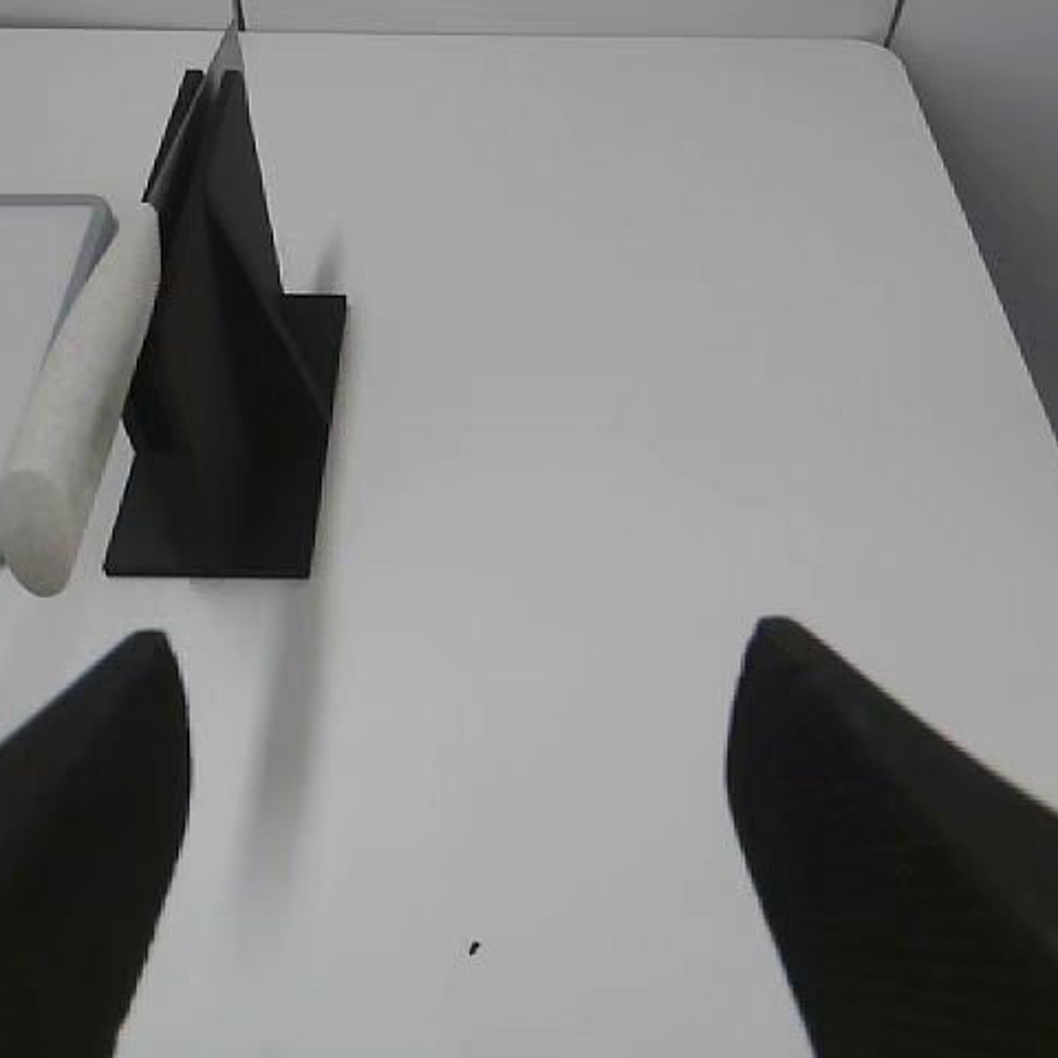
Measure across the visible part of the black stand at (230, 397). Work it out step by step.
True span: about 16.9 cm
Edges: (210, 576), (258, 162)
Span in pixels = sqrt((258 - 210)^2 + (576 - 162)^2) = 417 px
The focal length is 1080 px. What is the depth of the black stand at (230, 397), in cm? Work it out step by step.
Distance from the camera = focal length * true span / span in pixels = 1080 * 16.9 / 417 = 43.8 cm
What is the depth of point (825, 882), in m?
0.096
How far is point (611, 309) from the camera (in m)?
0.498
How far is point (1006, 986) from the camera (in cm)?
6.6
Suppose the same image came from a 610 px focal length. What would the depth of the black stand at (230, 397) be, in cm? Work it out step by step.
Distance from the camera = focal length * true span / span in pixels = 610 * 16.9 / 417 = 24.7 cm
